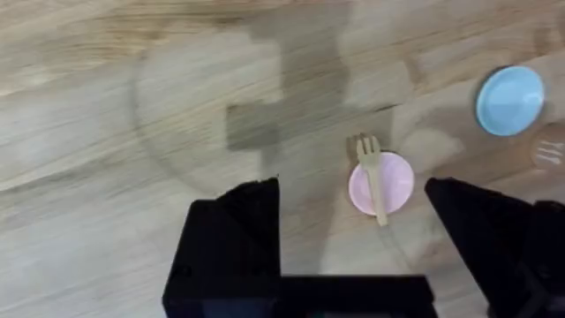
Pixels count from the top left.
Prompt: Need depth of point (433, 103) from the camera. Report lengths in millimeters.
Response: roughly 374mm

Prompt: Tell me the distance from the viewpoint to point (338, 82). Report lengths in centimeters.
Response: roughly 35.9cm

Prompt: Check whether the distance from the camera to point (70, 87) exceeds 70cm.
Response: no

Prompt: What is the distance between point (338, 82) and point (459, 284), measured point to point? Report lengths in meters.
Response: roughly 0.331m

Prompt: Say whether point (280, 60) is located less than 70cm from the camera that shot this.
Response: yes

